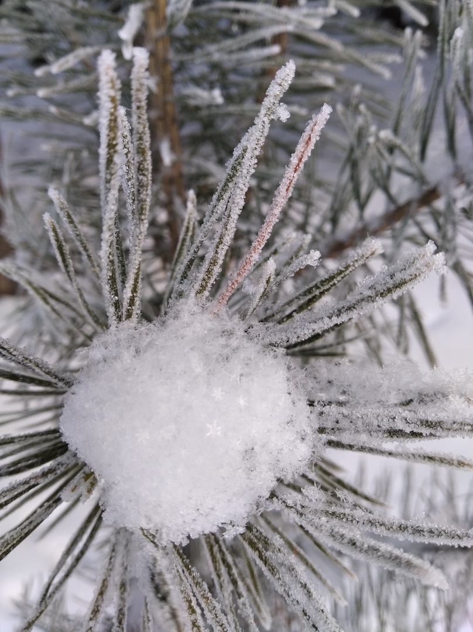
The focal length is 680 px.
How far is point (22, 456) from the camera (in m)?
0.134
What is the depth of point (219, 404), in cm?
11.8
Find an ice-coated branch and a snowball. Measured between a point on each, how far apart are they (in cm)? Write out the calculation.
Ice-coated branch: at (109, 179), depth: about 10.8 cm
Snowball: at (187, 423), depth: about 11.7 cm
Offset in the image plane: about 4.2 cm
Depth offset = 11.7 - 10.8 = 0.9 cm
Total distance = sqrt(offset in the image plane^2 + depth offset^2) = sqrt(4.2^2 + 0.9^2) = 4.3 cm
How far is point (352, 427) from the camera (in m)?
0.124
